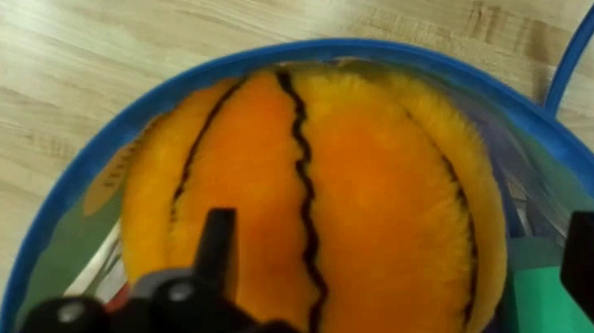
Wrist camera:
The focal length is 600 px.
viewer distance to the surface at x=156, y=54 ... 470mm.
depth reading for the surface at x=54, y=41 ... 478mm.
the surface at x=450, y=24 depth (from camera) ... 439mm.
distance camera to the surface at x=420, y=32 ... 442mm.
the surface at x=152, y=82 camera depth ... 476mm.
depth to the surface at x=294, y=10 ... 450mm.
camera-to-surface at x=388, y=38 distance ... 446mm.
